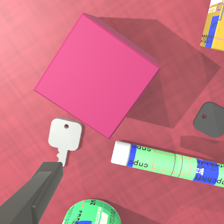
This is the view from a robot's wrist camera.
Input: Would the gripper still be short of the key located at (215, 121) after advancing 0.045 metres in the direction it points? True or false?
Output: True
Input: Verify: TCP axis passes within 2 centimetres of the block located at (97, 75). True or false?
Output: False
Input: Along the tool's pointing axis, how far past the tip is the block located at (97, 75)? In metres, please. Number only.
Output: 0.039
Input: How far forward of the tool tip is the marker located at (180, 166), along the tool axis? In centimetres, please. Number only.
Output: 7.9
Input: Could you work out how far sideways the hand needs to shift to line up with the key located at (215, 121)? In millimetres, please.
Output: 55 to the right
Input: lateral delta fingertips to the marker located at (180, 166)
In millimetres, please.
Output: 24 to the right
